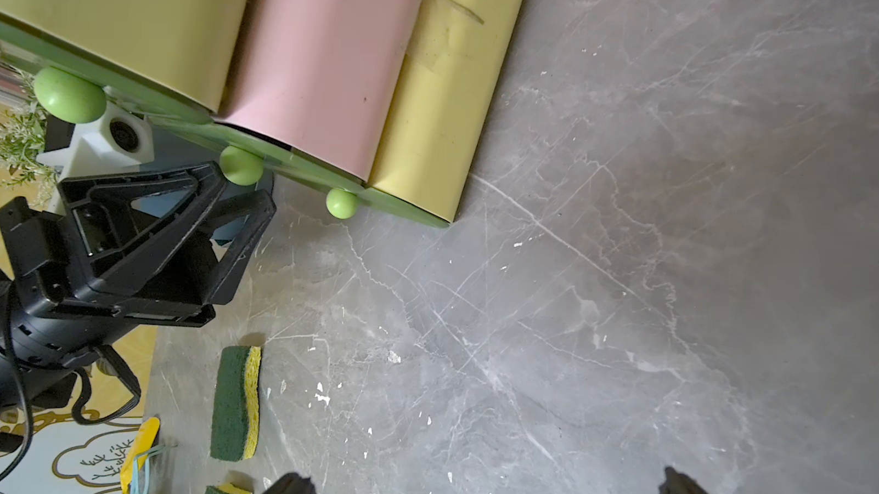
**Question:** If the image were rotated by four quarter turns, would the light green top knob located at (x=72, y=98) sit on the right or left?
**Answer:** Left.

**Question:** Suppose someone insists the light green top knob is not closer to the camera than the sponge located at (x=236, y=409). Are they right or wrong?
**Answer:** Wrong.

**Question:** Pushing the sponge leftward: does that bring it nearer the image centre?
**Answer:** No.

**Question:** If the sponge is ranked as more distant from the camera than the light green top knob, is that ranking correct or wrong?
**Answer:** Correct.

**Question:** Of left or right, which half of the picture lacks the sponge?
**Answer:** Right.

